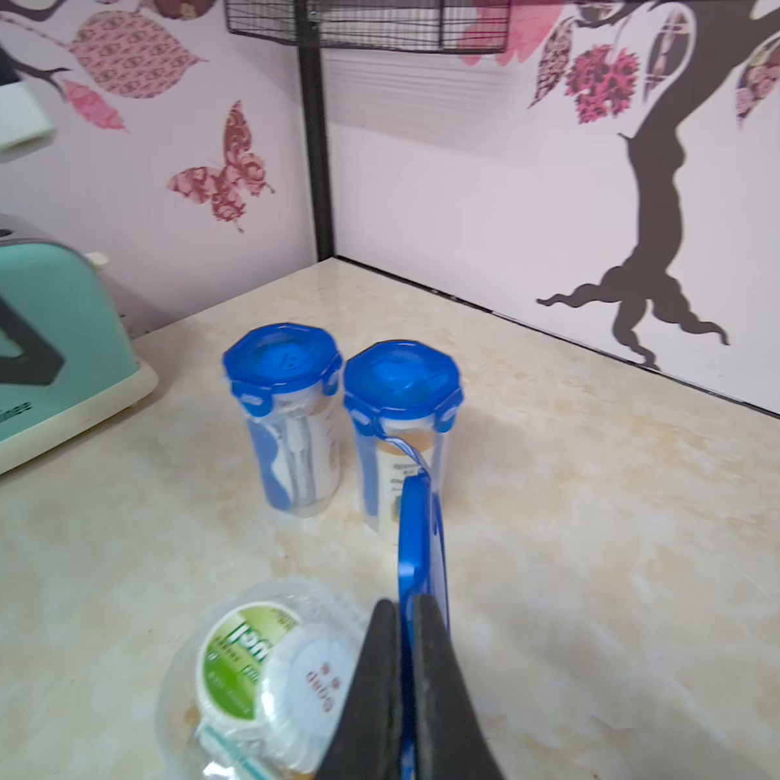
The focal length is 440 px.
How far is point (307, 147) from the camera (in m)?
0.805
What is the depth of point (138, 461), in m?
0.445
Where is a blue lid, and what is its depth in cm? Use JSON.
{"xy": [287, 355], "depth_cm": 33.9}
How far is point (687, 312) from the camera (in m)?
0.573
